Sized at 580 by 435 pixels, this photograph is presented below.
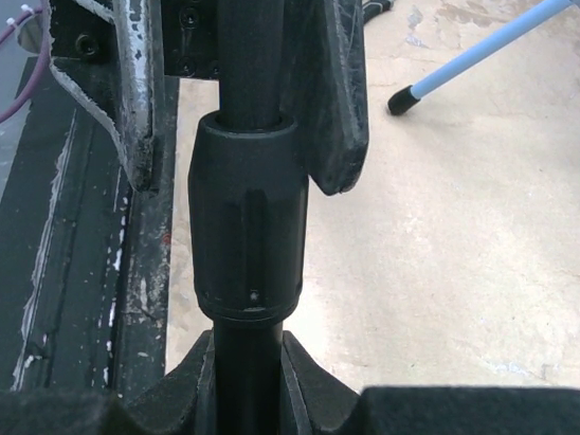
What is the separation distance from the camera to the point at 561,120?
1.444ft

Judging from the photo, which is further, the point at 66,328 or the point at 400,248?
the point at 400,248

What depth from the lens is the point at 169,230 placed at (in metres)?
0.378

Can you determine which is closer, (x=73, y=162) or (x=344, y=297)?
(x=344, y=297)

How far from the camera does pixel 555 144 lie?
0.424 metres

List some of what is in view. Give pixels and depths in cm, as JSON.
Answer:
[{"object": "rack leg", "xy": [519, 30], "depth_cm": 35.4}, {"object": "black round-base mic holder", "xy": [249, 225], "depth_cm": 8.9}]

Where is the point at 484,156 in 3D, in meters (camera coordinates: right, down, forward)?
(0.169, -0.054, 0.417)

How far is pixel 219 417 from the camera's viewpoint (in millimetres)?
76

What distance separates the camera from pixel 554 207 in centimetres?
38.8

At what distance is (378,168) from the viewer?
408 mm

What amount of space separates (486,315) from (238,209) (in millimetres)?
298

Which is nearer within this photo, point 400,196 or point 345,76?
point 345,76

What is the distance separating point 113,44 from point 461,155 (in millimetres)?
359

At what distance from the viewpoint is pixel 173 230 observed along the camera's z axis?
14.63 inches

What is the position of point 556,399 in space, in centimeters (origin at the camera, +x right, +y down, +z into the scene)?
(2.0, 1.4, 3.5)

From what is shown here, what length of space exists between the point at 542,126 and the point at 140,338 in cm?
39.5

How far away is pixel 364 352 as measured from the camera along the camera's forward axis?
1.047 feet
